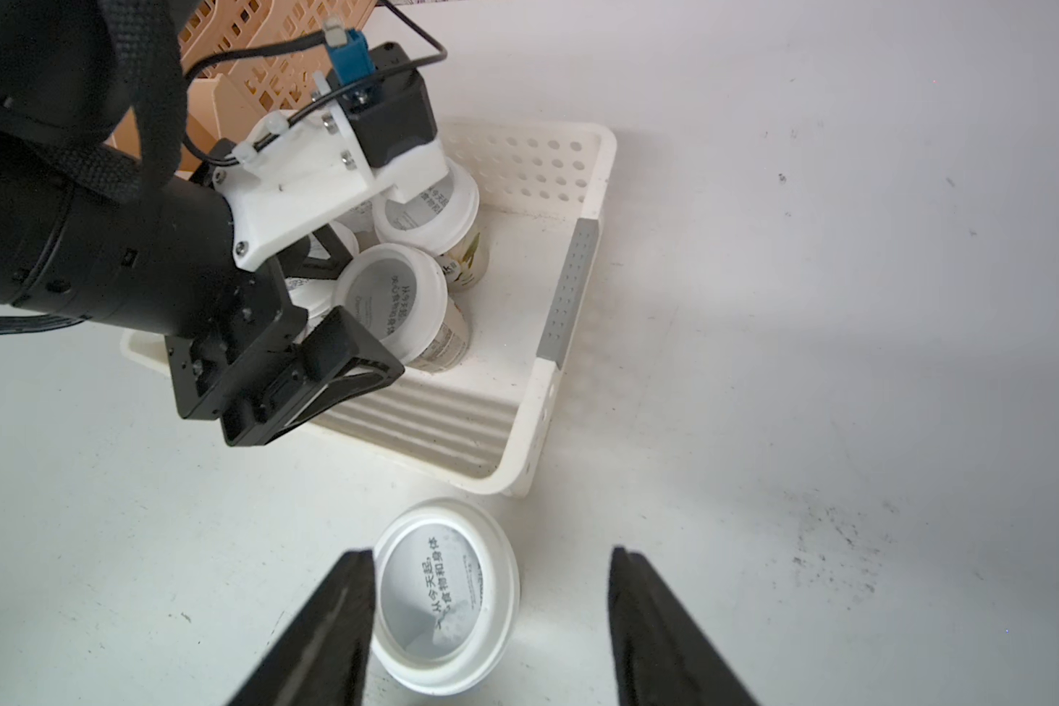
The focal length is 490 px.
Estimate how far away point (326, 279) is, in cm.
29.7
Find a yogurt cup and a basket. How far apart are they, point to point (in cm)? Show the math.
Yogurt cup: pixel (392, 290), depth ≈ 29.0 cm
Basket: pixel (460, 422), depth ≈ 32.1 cm
Gap in the image plane ≈ 9.0 cm
Depth gap = 32.1 − 29.0 = 3.1 cm
Straight-line distance = √(gap in the image plane² + depth gap²) = √(9.0² + 3.1²) = 9.5 cm
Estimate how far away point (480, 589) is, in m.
0.210
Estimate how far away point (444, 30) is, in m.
0.530
